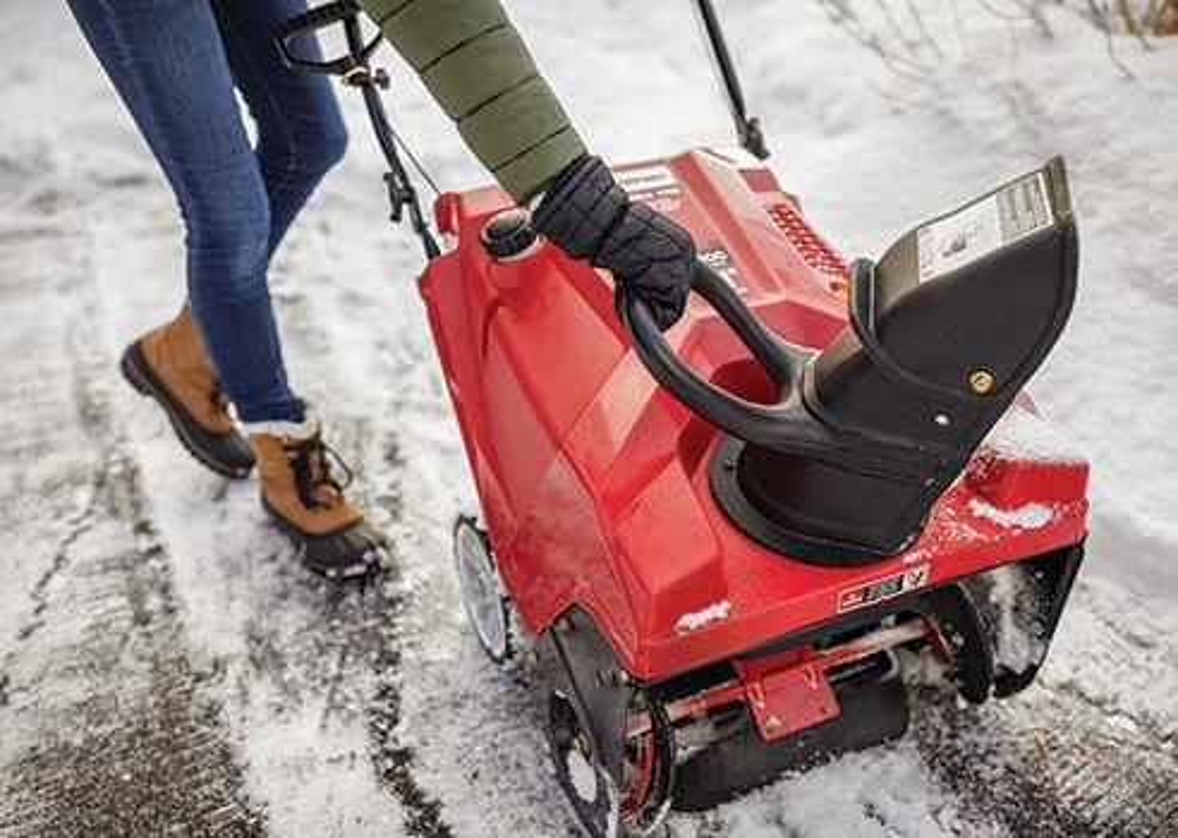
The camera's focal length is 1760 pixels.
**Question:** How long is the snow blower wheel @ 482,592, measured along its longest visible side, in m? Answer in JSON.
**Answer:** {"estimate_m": 0.20}

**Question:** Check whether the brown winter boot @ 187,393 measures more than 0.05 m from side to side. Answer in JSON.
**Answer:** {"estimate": true}

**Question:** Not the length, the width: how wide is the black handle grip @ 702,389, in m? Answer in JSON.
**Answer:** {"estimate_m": 0.11}

